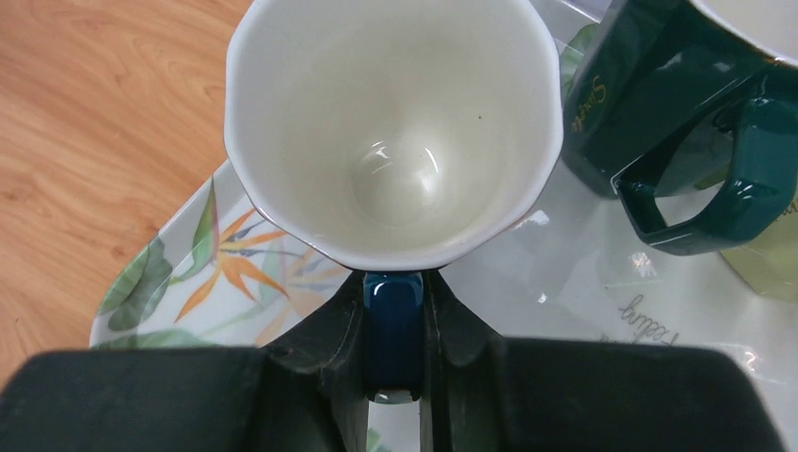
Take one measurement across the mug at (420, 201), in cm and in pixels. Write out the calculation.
Real span ≈ 6.5 cm
Edge pixels: (252, 201), (534, 201)
Span in the image = 534 - 252 = 282 px
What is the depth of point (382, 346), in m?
0.103
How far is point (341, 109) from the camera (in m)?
0.125
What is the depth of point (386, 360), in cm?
10.3
